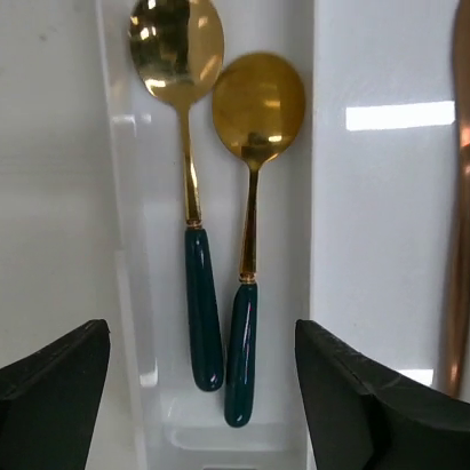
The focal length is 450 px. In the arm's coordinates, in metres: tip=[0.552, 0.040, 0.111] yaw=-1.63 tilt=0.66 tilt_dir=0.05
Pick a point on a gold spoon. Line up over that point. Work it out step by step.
Gold spoon: pixel (260, 102)
Spot straight below the gripper: (216, 279)
Offset right in the picture ≈ 0.019 m
Offset up in the picture ≈ 0.080 m
Picture right, in the arm's axes = (cos(yaw), sin(yaw)) = (cos(-1.63), sin(-1.63)) = (-0.059, -0.998)
Picture up, in the arm's axes = (-sin(yaw), cos(yaw)) = (0.998, -0.059)
Move = offset right * picture right + offset up * picture up = 0.019 * (-0.059, -0.998) + 0.080 * (0.998, -0.059) = (0.079, -0.024) m
Target = tip + move = (0.552, 0.040) + (0.079, -0.024) = (0.631, 0.016) m
Length of the move = sqrt(0.079^2 + (-0.024)^2) = 0.083 m
Lined up already (within 0.02 m)? 0.083 >= 0.02, so no
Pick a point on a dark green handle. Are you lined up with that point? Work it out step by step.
Dark green handle: pixel (241, 348)
Spot straight below the gripper: (216, 279)
Offset right in the picture ≈ 0.012 m
Offset up in the picture ≈ -0.033 m
Picture right, in the arm's axes = (cos(yaw), sin(yaw)) = (cos(-1.63), sin(-1.63)) = (-0.059, -0.998)
Picture up, in the arm's axes = (-sin(yaw), cos(yaw)) = (0.998, -0.059)
Move = offset right * picture right + offset up * picture up = 0.012 * (-0.059, -0.998) + (-0.033) * (0.998, -0.059) = (-0.034, -0.010) m
Target = tip + move = (0.552, 0.040) + (-0.034, -0.010) = (0.518, 0.030) m
Length of the move = sqrt((-0.034)^2 + (-0.010)^2) = 0.035 m
Lined up (within 0.02 m)? 0.035 >= 0.02, so no
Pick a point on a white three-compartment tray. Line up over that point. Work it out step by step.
White three-compartment tray: pixel (356, 202)
Spot straight below the gripper: (216, 279)
Offset right in the picture ≈ 0.065 m
Offset up in the picture ≈ 0.037 m
Picture right, in the arm's axes = (cos(yaw), sin(yaw)) = (cos(-1.63), sin(-1.63)) = (-0.059, -0.998)
Picture up, in the arm's axes = (-sin(yaw), cos(yaw)) = (0.998, -0.059)
Move = offset right * picture right + offset up * picture up = 0.065 * (-0.059, -0.998) + 0.037 * (0.998, -0.059) = (0.033, -0.067) m
Target = tip + move = (0.552, 0.040) + (0.033, -0.067) = (0.585, -0.027) m
Length of the move = sqrt(0.033^2 + (-0.067)^2) = 0.075 m
Lined up already (within 0.02 m)? 0.075 >= 0.02, so no
